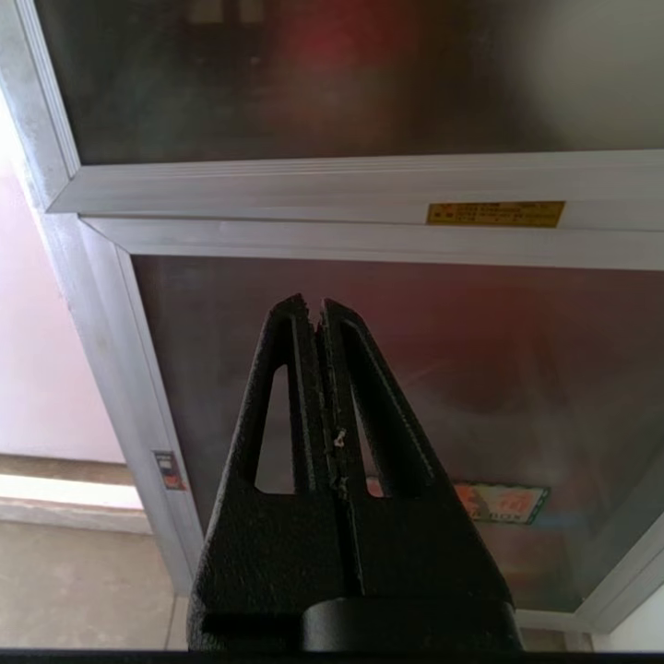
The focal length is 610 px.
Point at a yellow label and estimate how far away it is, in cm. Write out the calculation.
Pixel: (494, 214)
Edge pixels: (427, 214), (561, 214)
Span in the image = 561 - 427 = 134 px
True span ≈ 8.7 cm
Distance from the camera = focal length × true span / span in the image = 610 × 8.7 / 134 = 39.6 cm
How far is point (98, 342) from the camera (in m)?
0.578
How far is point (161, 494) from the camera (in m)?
0.771
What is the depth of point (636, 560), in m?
0.740
